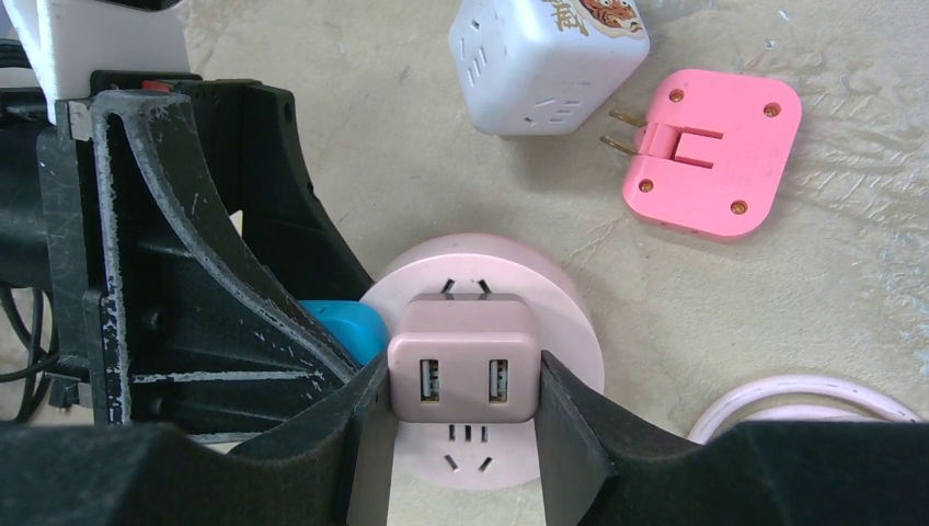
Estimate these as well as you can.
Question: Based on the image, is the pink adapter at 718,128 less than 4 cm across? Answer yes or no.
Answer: no

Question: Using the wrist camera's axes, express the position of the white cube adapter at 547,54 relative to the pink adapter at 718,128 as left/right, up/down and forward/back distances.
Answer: left 7.2 cm; up 1.8 cm; back 2.5 cm

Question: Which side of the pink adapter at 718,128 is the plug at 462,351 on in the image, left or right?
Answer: left

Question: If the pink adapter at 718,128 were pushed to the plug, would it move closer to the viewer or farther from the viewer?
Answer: closer

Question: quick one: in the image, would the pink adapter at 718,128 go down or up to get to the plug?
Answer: down

